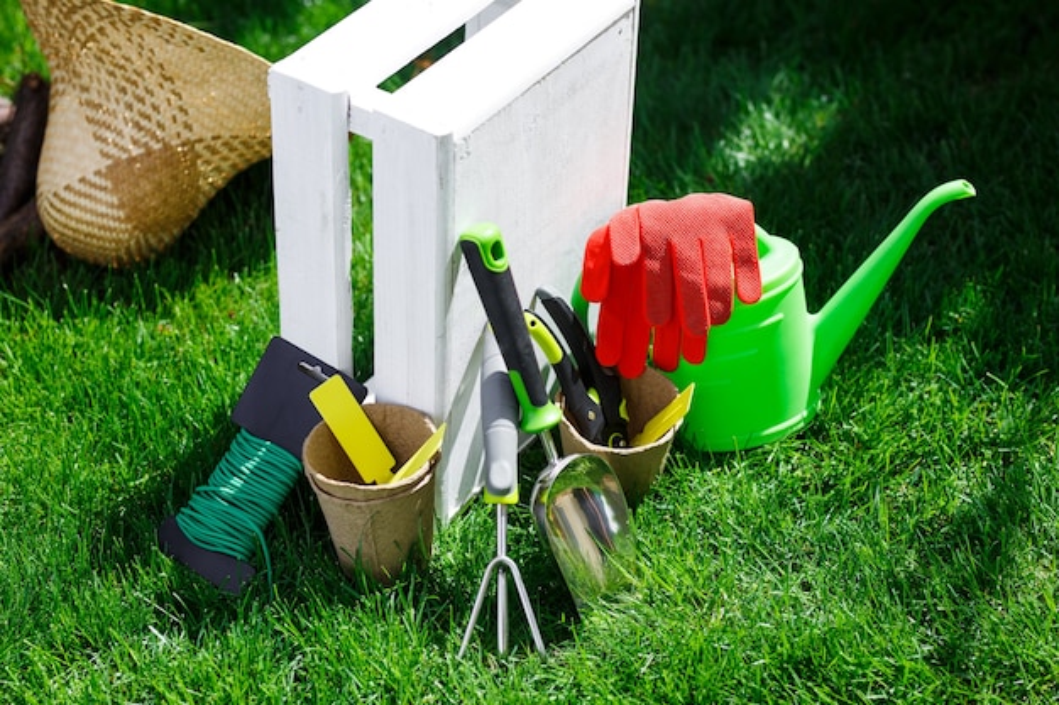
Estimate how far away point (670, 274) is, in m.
2.189
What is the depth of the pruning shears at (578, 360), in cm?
225.4
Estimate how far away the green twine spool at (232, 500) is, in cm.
222.9
